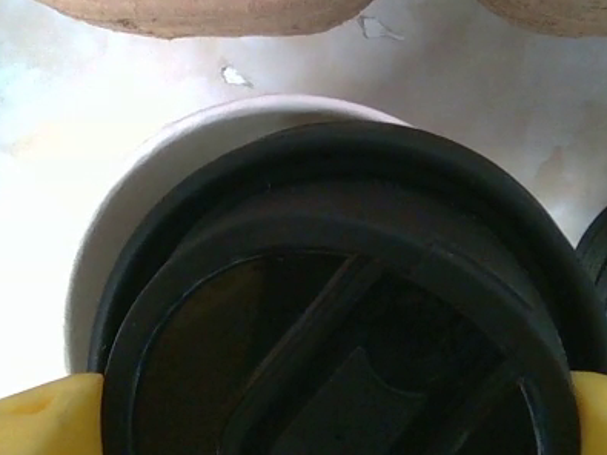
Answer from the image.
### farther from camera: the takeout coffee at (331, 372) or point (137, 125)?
point (137, 125)

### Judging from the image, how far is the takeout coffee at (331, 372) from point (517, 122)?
139 millimetres

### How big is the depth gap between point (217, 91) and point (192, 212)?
111 millimetres

